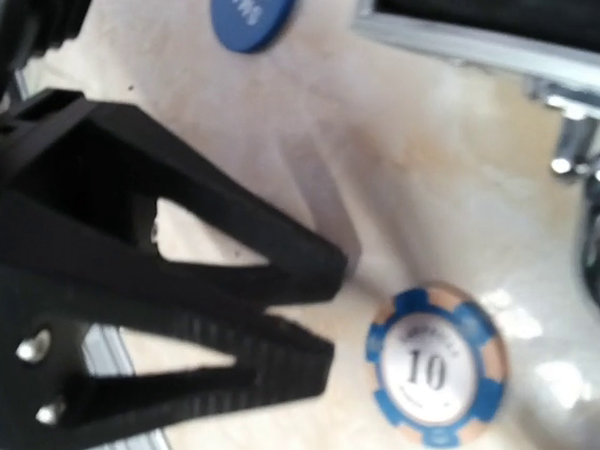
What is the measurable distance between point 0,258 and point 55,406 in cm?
4.6

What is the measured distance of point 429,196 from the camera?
127 millimetres

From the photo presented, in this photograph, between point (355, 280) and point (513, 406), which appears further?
point (355, 280)

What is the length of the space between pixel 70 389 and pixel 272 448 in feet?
0.273

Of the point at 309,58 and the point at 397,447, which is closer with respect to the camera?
the point at 397,447

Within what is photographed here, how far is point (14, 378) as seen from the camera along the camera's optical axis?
0.101 meters

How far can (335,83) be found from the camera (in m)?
0.149

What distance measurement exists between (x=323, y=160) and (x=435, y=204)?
0.041 metres

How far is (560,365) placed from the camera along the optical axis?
0.102 meters

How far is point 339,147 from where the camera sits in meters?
0.149

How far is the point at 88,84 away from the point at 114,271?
0.244 m

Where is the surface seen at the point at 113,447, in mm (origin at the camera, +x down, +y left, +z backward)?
(131, 109, -287)

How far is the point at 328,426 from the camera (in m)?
0.155

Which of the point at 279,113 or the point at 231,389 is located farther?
the point at 279,113

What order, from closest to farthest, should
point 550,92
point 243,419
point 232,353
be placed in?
1. point 550,92
2. point 232,353
3. point 243,419

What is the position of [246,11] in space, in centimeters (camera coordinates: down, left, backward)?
(-7.3, 1.8, -17.5)

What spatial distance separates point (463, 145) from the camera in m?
0.120

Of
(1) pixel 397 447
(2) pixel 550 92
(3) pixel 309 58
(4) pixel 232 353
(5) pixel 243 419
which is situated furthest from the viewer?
(5) pixel 243 419

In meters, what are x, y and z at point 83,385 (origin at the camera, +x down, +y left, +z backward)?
(0.040, 0.053, -0.122)

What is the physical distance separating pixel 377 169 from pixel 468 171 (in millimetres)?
27

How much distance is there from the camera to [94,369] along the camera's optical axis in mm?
304

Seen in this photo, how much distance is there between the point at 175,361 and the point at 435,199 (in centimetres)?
14.8

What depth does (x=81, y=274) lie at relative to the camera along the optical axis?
0.304ft
